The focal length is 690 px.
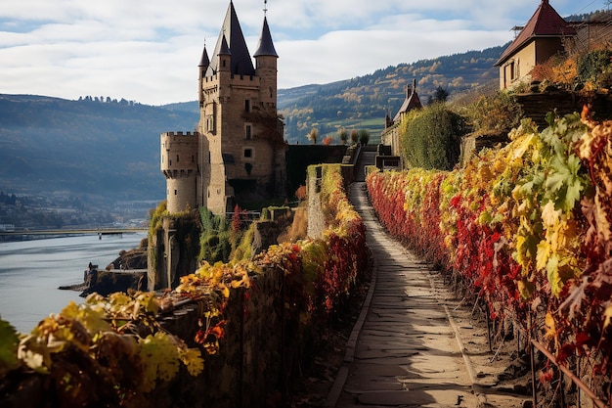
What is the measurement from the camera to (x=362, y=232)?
15.5 m

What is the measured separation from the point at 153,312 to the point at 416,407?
3.43 meters

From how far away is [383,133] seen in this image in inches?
2399

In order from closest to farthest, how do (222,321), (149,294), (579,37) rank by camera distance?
(149,294) < (222,321) < (579,37)

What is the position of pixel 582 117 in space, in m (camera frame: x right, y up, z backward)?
(2.02, 0.63, -5.03)

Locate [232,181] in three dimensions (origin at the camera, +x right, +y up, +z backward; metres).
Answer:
(-6.78, 2.07, -63.28)

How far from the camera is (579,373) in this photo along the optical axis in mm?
4957

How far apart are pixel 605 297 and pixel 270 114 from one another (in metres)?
62.2

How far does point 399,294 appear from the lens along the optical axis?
469 inches

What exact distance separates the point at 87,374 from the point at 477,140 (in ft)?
51.4

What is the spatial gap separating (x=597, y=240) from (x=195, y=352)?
2464mm

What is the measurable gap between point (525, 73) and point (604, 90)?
19.6 meters

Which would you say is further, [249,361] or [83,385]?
[249,361]

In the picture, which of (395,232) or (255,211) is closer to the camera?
(395,232)

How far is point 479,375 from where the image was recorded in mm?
7109

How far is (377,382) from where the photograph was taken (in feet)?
23.4

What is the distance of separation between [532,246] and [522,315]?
158 centimetres

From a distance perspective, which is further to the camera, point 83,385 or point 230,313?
point 230,313

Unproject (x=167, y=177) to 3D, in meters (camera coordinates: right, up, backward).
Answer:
(-13.57, 2.59, -67.56)

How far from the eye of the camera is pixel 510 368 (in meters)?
7.02

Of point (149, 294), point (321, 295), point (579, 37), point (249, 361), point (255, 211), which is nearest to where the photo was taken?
point (149, 294)

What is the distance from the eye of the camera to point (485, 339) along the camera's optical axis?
8.60 m

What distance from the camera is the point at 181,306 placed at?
4.36m
